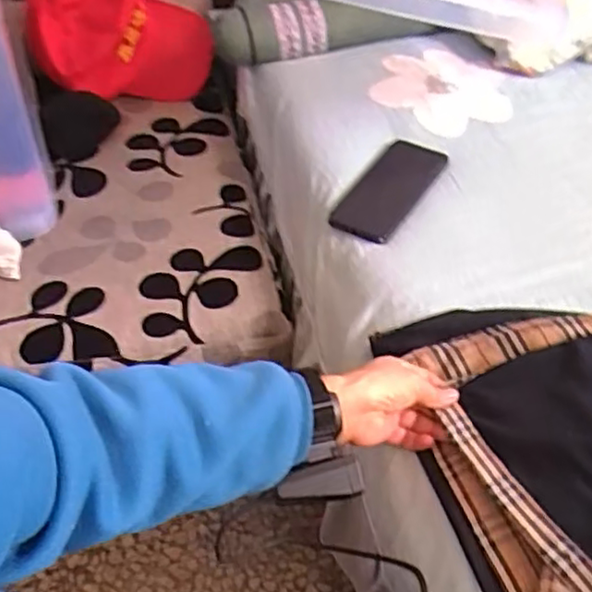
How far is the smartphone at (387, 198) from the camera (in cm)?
78.1
